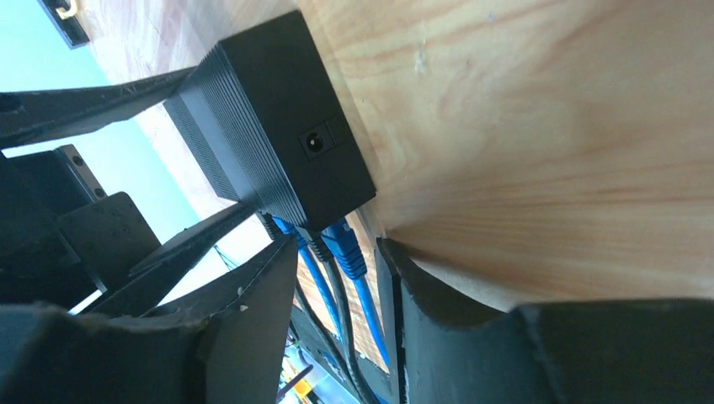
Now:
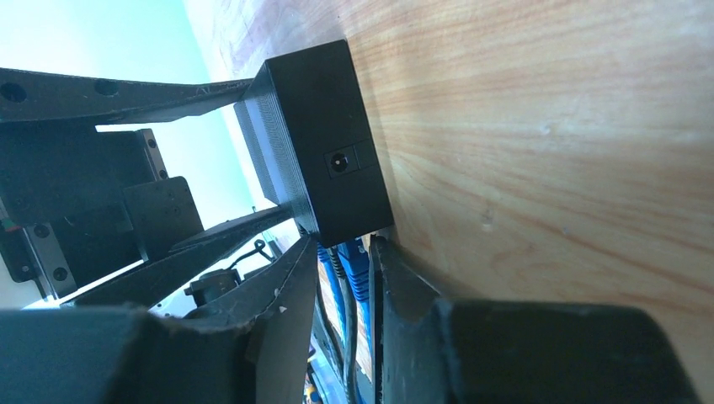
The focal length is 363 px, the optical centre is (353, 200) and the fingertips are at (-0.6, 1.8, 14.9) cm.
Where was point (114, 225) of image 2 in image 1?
[55, 261]
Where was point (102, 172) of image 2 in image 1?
[24, 203]
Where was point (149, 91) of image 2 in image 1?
[62, 100]
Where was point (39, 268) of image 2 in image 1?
out of view
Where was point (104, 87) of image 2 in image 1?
[3, 103]
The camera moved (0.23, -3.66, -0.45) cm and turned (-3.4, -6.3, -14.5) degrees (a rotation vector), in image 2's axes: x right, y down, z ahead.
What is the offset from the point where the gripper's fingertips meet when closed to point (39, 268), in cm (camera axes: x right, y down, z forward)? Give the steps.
Match in image 1: out of view, so can't triangulate
Depth ≈ 15.1 cm
Right of the camera ≈ -13.3 cm
Down from the camera ≈ 2.9 cm
From the fingertips = (right, down, depth) - fingertips = (-13.3, 2.9, 15.1) - (-0.6, 1.8, 14.9) = (-12.7, 1.1, 0.2) cm
Between the fingers? no
